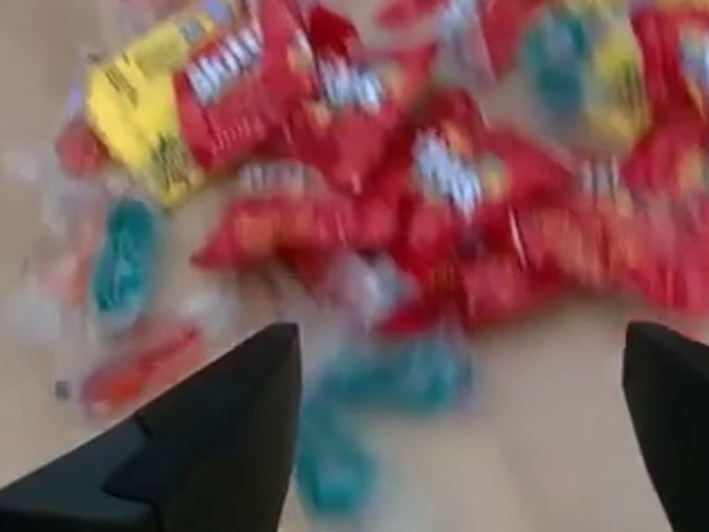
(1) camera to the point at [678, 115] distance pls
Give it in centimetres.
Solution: Roughly 23.6cm.
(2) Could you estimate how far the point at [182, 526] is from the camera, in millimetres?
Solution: Roughly 64mm.
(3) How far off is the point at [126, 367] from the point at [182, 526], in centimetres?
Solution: Roughly 21.2cm.
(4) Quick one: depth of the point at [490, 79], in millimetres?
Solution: Roughly 286mm.
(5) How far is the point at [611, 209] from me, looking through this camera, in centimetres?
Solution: Roughly 22.9cm.
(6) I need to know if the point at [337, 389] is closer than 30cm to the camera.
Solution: Yep.
